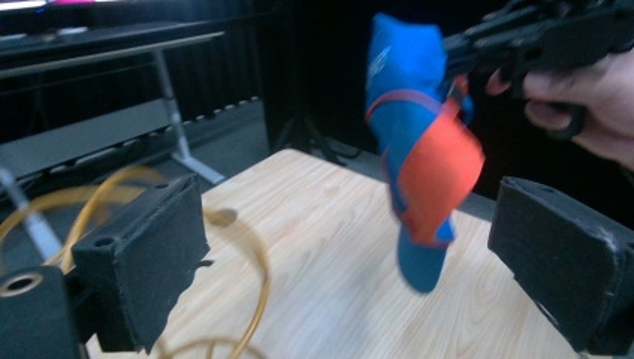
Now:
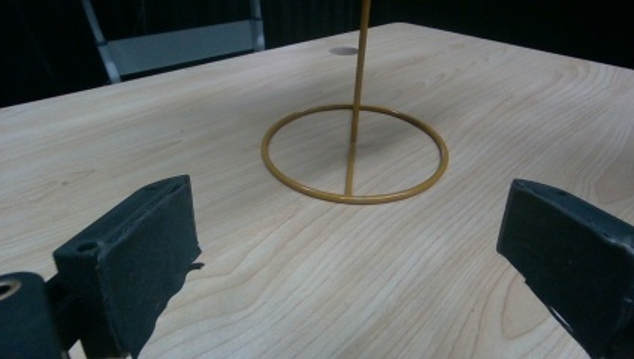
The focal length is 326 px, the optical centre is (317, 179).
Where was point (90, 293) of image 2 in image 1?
on the gripper
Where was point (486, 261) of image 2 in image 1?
out of view
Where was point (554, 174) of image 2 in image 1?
out of view
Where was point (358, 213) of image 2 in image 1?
out of view
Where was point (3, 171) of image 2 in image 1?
out of view
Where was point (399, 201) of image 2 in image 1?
out of view
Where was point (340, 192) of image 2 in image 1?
out of view
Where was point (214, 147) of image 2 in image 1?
out of view
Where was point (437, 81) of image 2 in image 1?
[300, 268]
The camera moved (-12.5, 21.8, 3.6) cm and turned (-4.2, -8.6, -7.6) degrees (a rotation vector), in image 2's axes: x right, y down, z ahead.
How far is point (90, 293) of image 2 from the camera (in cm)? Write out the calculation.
Same point in image 1: it moves with the camera, so can't triangulate
Estimated depth ~ 5.7 cm
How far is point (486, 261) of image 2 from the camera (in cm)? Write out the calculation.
Same point in image 1: out of view, so can't triangulate
Estimated depth ~ 18.9 cm
